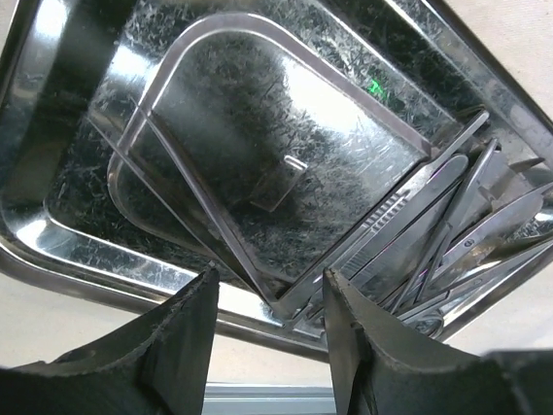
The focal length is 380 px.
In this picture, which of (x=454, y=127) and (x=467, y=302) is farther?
(x=467, y=302)

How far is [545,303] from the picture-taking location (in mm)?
238

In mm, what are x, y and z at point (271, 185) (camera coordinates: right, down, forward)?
(-2, -9, 152)

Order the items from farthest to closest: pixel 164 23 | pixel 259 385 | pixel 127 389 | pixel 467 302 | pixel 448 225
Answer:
pixel 259 385 > pixel 467 302 > pixel 448 225 > pixel 164 23 > pixel 127 389

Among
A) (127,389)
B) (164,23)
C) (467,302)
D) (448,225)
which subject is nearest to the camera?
(127,389)

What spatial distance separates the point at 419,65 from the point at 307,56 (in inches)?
1.59

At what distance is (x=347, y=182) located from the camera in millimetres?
156

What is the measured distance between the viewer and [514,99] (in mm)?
144

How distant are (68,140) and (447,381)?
0.132 m

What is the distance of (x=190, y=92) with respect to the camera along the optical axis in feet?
0.414

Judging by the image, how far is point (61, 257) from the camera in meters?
0.156

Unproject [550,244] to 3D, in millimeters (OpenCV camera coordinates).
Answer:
(152, 20, 201)

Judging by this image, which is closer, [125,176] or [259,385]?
[125,176]

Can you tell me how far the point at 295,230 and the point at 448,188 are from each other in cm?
7.0

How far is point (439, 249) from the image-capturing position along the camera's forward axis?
0.185 meters

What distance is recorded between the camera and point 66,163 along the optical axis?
0.442ft

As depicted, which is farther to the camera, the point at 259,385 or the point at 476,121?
the point at 259,385

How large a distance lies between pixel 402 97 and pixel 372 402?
10.7 centimetres

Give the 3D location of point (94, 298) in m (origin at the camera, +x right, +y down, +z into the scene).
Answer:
(-0.079, 0.040, 0.168)

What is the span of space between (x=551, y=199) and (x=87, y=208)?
0.690 feet

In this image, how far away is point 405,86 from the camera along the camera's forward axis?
0.442 feet

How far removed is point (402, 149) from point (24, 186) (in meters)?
0.141

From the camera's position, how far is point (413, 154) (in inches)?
5.99
